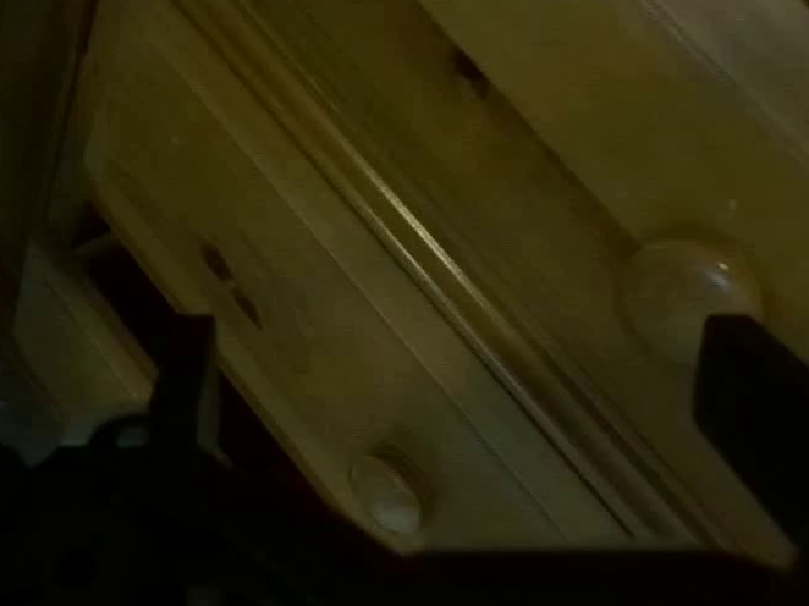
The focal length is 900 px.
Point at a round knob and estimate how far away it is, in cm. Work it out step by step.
Location: (691, 281)
Opposite edges: (632, 328), (740, 258)
Size in pixels = √((740 - 632)² + (328 - 258)²) = 129 px
Actual size ≈ 4.2 cm
Depth = focal length × actual size / size in pixels = 900 × 4.2 / 129 = 29.3 cm
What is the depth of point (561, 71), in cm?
28.2
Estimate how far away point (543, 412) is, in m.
0.36
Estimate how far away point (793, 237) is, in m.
0.25
